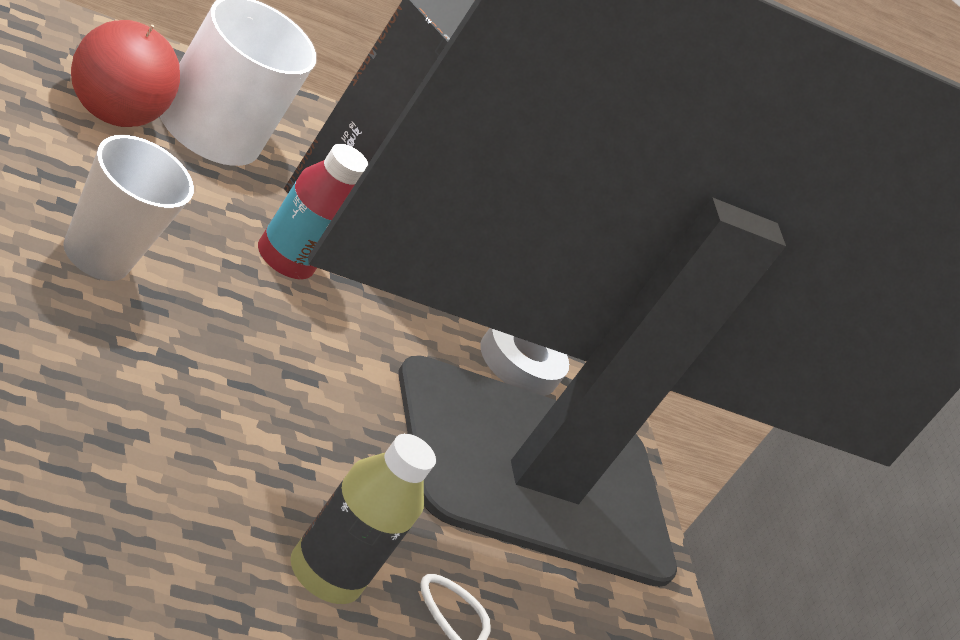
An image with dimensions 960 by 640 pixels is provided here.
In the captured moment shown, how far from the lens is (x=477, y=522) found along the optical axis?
162.1cm

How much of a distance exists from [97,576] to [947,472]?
941mm

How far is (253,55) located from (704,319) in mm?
466

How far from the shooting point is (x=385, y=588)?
1.533 m

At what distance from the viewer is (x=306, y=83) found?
3.234 m

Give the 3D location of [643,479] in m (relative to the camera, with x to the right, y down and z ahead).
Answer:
(0.126, 0.123, 1.769)

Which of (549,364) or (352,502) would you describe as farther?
(549,364)

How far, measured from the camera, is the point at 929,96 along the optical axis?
60.00 inches

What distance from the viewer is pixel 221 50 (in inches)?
68.73

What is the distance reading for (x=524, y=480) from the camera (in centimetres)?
167.6

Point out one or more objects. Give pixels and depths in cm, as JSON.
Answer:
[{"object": "bottle", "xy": [363, 521], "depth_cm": 145.4}, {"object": "monitor", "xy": [660, 250], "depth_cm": 158.2}]

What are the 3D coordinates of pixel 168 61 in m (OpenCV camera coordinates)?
(-0.235, -0.195, 1.730)

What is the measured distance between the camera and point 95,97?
171.8 cm

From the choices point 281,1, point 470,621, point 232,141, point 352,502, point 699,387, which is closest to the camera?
point 352,502

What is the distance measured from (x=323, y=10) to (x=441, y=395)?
5.875 feet

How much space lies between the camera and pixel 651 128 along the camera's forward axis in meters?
1.510

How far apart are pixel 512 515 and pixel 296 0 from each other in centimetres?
187.1

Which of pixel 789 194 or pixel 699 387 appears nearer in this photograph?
pixel 789 194
